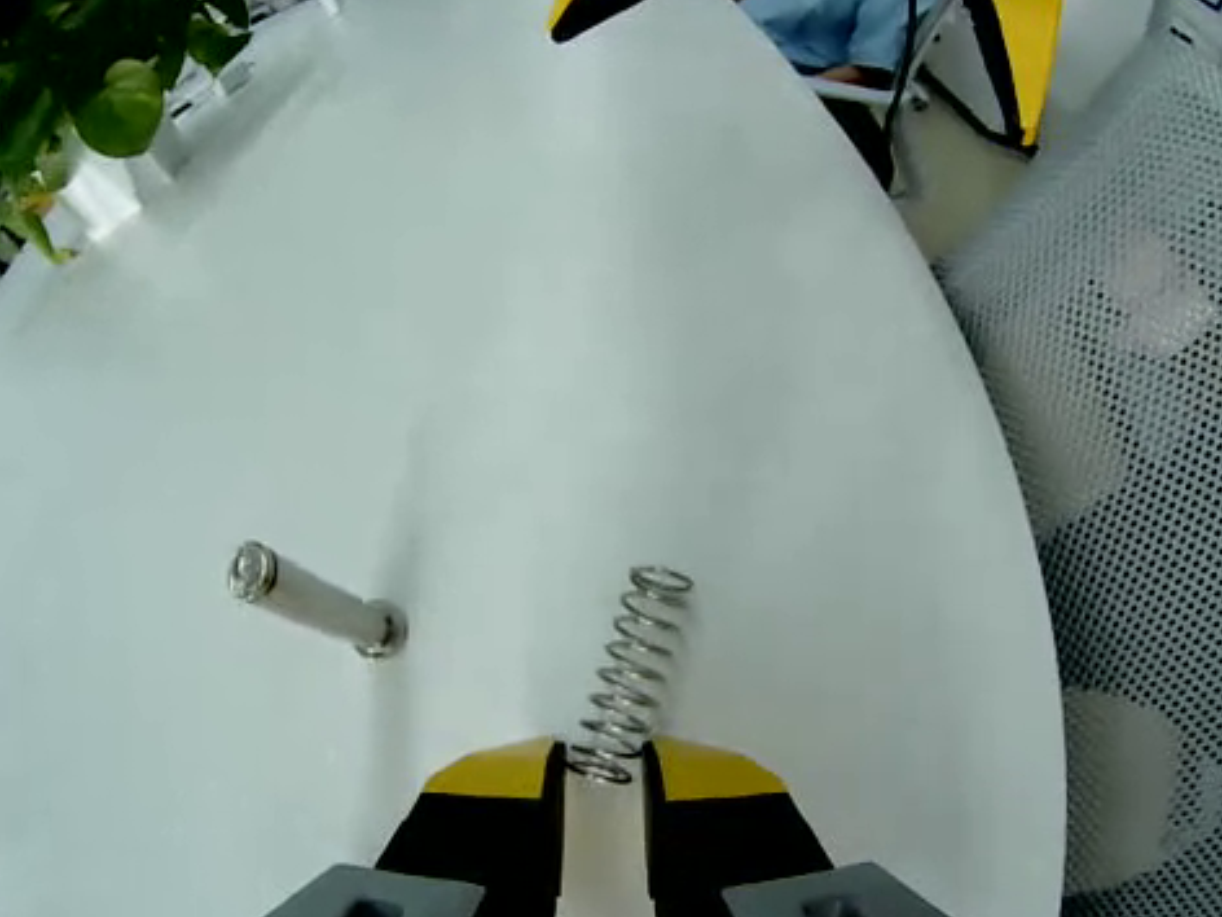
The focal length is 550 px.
I'd like to know the width of the spring. Give it in m. -> 0.017
Which sits further from the lens, the white table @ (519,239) or the metal pin? -> white table
